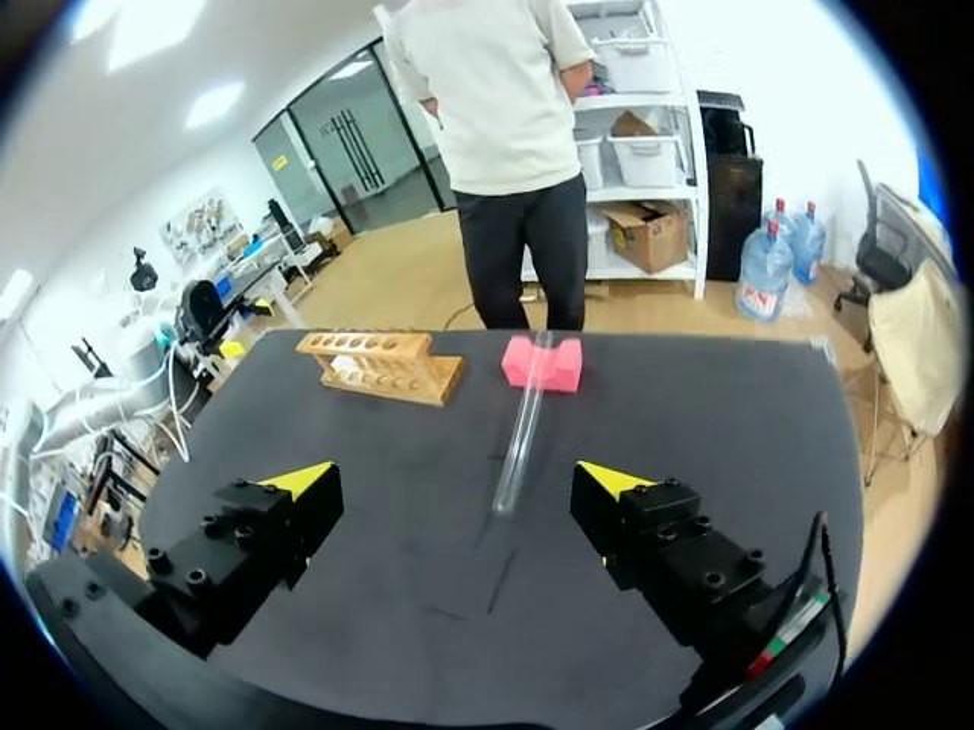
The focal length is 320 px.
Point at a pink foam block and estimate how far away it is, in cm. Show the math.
Position in the image: (559, 365)
Edges: (502, 361), (580, 366)
Size in the image = sqrt((580 - 502)^2 + (366 - 361)^2) = 78 px
Actual size ≈ 8.4 cm
Depth = focal length * actual size / size in the image = 320 * 8.4 / 78 = 34.5 cm
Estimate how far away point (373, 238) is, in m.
3.648
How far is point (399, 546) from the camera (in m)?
0.267
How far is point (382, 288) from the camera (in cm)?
251.6
